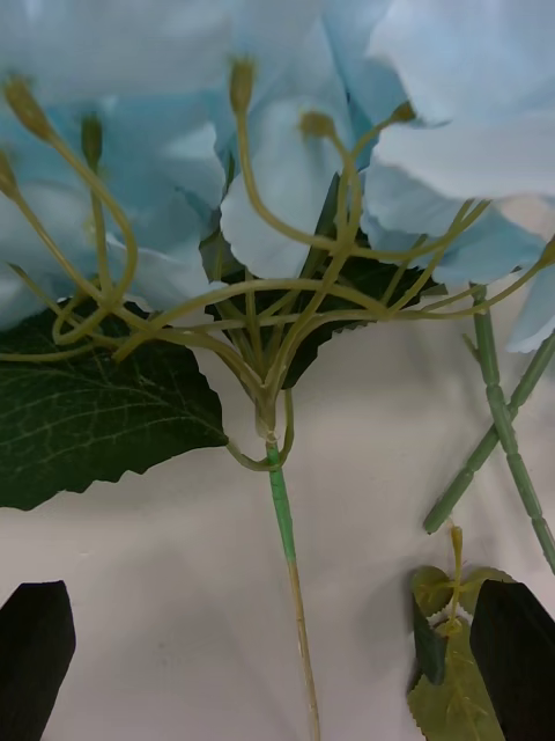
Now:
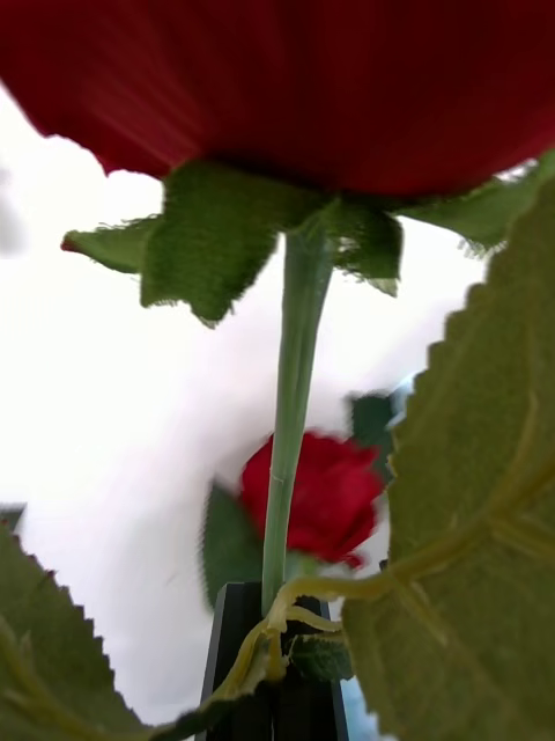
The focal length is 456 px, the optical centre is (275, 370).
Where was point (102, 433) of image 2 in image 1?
out of view
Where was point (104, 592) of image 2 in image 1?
out of view
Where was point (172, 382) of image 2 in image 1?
out of view
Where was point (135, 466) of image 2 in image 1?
out of view
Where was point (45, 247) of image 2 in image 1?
out of view
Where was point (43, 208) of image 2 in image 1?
out of view
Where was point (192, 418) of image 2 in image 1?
out of view
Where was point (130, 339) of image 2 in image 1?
out of view
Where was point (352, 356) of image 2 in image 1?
out of view
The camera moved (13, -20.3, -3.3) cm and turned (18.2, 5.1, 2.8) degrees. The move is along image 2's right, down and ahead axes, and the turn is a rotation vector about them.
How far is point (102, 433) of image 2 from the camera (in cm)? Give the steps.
In image 1: out of view, so can't triangulate
Depth by eye ≈ 25.0 cm
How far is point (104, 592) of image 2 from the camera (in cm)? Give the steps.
In image 1: out of view, so can't triangulate
Depth by eye ≈ 23.6 cm
